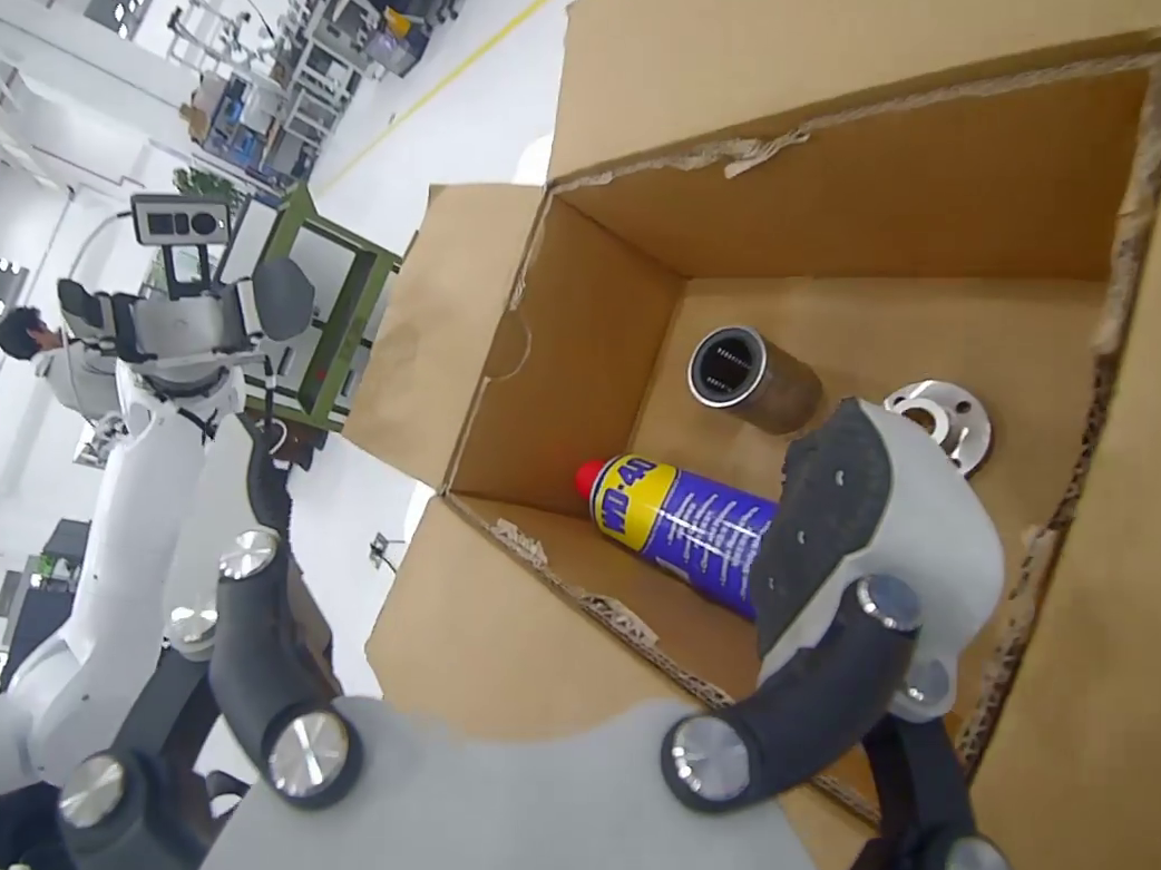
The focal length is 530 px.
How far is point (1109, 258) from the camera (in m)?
0.22
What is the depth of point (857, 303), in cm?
33.6
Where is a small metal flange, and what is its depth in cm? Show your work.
Location: (945, 418)
Endpoints: (910, 384), (988, 453)
Span in pixels = sqrt((988 - 910)^2 + (453 - 384)^2) = 104 px
Actual span ≈ 5.1 cm
Distance from the camera = focal length * actual span / span in pixels = 530 * 5.1 / 104 = 26.0 cm
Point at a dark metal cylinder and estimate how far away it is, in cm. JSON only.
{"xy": [757, 377], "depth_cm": 30.3}
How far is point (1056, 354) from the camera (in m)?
0.25
